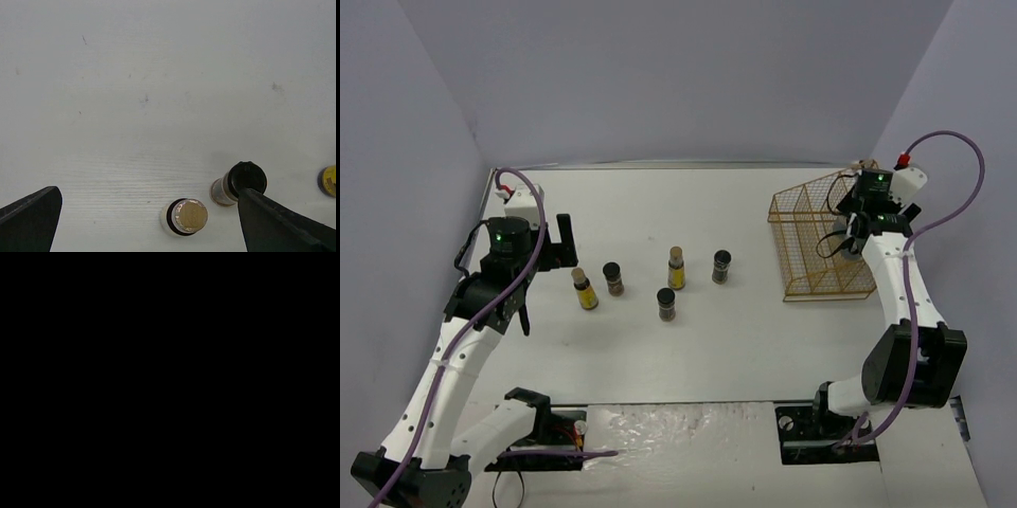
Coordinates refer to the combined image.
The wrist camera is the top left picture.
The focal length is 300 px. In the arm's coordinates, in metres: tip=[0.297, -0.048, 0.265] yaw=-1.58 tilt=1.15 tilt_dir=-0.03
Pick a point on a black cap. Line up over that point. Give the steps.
Black cap: pixel (241, 182)
Spot straight below the gripper: (145, 223)
Error right in the image ~ 0.094 m
Error up in the image ~ 0.035 m
Image right, in the arm's axes = (cos(yaw), sin(yaw)) = (cos(-1.58), sin(-1.58)) = (-0.009, -1.000)
Image up, in the arm's axes = (-sin(yaw), cos(yaw)) = (1.000, -0.009)
Move = error right * image right + error up * image up = 0.094 * (-0.009, -1.000) + 0.035 * (1.000, -0.009) = (0.034, -0.094) m
New position = tip + move = (0.297, -0.048) + (0.034, -0.094) = (0.331, -0.142) m
Distance to move = sqrt(0.034**2 + (-0.094)**2) = 0.100 m
Lined up already (within 0.02 m)? 0.100 >= 0.02, so no
